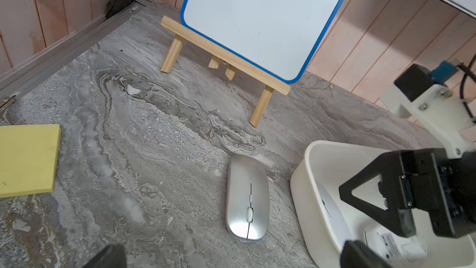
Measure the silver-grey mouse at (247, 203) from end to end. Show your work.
Physical span ≈ 10.2 cm
Opposite edges: (246, 240), (249, 157)
Span in pixels = √((249 - 246)² + (240 - 157)²) = 83 px
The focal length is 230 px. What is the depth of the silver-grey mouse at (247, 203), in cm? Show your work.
Distance from the camera = focal length · physical span / span in pixels = 230 · 10.2 / 83 = 28.3 cm
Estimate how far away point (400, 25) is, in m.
0.51
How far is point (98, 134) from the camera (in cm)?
29.0
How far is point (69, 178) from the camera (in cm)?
24.8
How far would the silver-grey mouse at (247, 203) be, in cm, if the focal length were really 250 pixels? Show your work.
Distance from the camera = focal length · physical span / span in pixels = 250 · 10.2 / 83 = 30.7 cm
